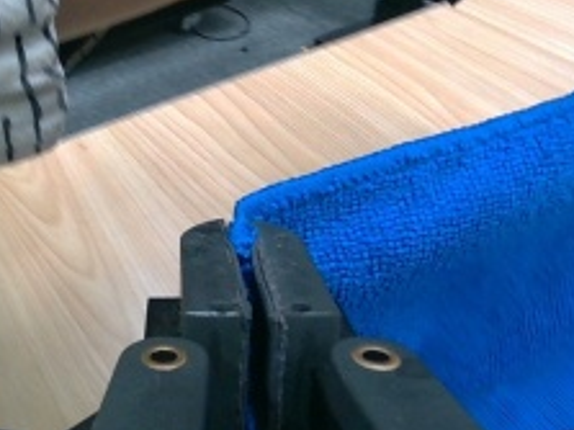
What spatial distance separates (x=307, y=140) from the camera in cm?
32.0

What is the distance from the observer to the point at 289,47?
166.4 cm

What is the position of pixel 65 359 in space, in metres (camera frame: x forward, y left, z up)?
(0.207, 0.087, -0.057)

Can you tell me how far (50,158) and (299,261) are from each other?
24.1 cm

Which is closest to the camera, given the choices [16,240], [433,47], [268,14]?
[16,240]

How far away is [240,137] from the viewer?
316mm

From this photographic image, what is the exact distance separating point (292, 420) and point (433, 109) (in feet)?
0.978

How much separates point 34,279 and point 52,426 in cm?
7.1

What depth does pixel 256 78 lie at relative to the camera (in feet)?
1.181

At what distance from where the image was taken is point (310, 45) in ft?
5.529

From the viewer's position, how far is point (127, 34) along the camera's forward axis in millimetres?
1667

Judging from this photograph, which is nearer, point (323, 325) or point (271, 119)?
point (323, 325)

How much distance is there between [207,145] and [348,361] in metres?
0.250

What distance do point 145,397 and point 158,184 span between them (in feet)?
0.758

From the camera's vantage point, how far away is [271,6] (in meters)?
1.842

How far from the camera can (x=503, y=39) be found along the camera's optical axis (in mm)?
417

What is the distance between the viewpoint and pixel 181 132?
0.316 m

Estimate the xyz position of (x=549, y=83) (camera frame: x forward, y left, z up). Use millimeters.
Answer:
(378, -158, 80)

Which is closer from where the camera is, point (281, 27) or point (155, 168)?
point (155, 168)

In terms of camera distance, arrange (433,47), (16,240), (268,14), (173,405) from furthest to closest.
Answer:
(268,14) > (433,47) > (16,240) > (173,405)

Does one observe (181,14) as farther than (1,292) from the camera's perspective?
Yes

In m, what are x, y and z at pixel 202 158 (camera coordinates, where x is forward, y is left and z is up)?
(0.300, 0.046, 0.031)
